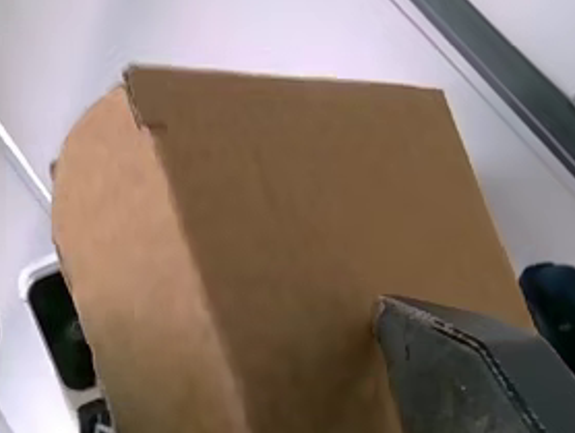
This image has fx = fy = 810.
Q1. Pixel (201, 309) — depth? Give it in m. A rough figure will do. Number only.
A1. 0.09

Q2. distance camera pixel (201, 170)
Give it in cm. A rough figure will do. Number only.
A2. 10

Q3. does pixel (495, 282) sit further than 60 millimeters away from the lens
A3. yes

